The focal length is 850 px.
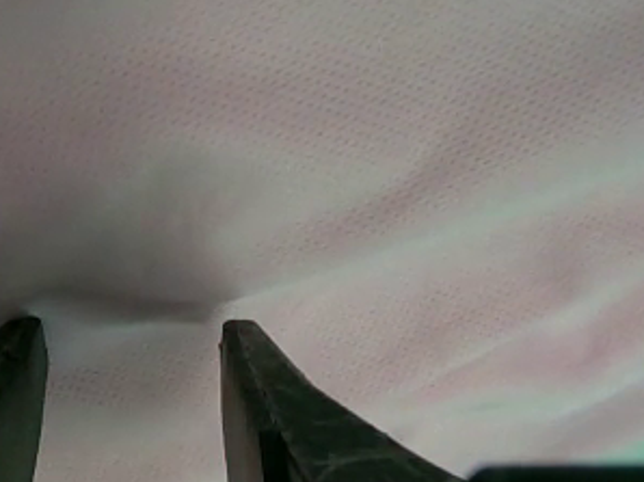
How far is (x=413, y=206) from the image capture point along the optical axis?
0.527ft

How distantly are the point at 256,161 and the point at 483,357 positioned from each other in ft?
0.280

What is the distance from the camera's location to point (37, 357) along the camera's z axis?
13.7 cm

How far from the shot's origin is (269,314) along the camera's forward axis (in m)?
0.168

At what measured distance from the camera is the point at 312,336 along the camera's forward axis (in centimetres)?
17.8

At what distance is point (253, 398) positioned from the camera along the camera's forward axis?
105 millimetres

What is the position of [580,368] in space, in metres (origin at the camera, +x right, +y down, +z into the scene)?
(0.060, 0.030, 0.216)

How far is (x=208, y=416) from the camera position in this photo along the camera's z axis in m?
0.176

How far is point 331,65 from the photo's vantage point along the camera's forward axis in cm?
13.5

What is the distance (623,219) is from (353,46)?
0.083 m

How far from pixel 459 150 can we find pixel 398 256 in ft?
0.083

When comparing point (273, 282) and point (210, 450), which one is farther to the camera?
point (210, 450)

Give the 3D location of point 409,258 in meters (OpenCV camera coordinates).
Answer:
(0.016, 0.003, 0.172)

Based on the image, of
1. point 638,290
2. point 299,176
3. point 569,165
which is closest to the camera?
point 299,176

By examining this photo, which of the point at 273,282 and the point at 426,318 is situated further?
the point at 426,318

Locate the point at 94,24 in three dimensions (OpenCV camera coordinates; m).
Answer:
(-0.031, -0.030, 0.113)

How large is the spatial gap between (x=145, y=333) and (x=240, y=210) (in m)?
0.031

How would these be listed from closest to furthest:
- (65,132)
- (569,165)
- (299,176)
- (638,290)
(65,132)
(299,176)
(569,165)
(638,290)

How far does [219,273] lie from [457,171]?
0.046m

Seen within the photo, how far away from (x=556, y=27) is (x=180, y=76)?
6.6 cm

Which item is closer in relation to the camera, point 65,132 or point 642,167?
point 65,132

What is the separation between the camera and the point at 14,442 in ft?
0.384

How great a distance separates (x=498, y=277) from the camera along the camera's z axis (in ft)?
0.607
